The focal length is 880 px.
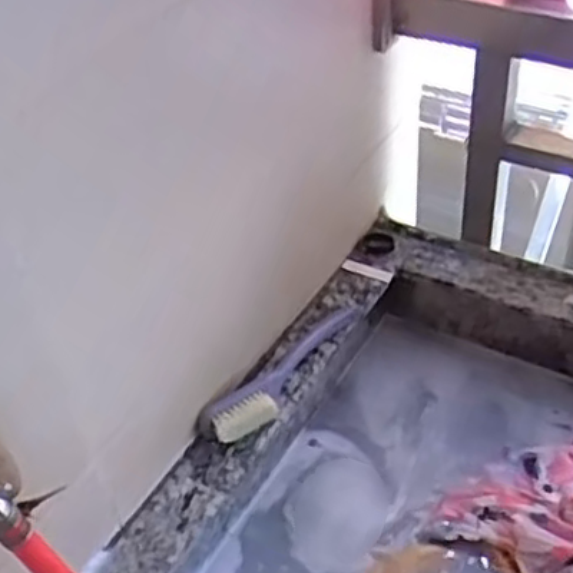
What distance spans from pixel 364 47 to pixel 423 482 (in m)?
0.470

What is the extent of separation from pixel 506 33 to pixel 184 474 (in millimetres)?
533

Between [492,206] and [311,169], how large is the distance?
22.0 centimetres

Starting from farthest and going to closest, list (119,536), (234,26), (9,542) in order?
(234,26)
(119,536)
(9,542)

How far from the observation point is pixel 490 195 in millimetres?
1032

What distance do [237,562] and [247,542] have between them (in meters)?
0.035

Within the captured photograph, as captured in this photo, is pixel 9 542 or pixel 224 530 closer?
pixel 9 542

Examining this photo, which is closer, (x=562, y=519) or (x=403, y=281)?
(x=562, y=519)

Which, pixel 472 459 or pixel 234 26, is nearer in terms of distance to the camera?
pixel 472 459

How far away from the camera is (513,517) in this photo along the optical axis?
2.765 ft

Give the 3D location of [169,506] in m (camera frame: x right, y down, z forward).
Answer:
(-0.107, 0.201, 0.794)

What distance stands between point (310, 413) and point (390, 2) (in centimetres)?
44.8

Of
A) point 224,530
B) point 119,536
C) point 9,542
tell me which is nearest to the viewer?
point 9,542

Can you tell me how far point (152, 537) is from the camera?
0.767 metres

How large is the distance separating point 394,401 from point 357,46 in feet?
1.288

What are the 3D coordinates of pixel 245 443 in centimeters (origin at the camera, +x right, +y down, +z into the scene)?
(-4.0, 15.2, 84.3)

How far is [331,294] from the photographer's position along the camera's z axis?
1001 millimetres

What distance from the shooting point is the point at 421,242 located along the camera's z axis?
3.436 ft

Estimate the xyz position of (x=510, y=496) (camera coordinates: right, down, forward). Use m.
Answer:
(0.231, 0.216, 0.892)

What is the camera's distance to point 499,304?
3.220ft

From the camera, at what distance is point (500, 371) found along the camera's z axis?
3.407ft

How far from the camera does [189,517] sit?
0.787 meters

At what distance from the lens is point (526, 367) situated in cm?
104.3
